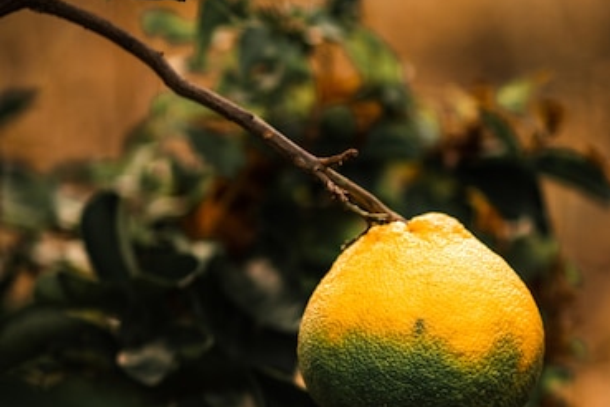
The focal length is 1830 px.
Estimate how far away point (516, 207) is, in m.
1.013
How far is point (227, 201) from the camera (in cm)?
103.1
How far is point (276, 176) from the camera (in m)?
1.043
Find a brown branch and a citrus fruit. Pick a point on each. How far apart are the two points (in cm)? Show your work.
Brown branch: at (230, 113), depth ~ 71.0 cm
Citrus fruit: at (420, 336), depth ~ 69.6 cm
Difference in the image plane ~ 11.3 cm
Depth difference = 71.0 - 69.6 = 1.4 cm
Total distance = sqrt(difference in the image plane**2 + depth difference**2) = sqrt(11.3**2 + 1.4**2) = 11.4 cm
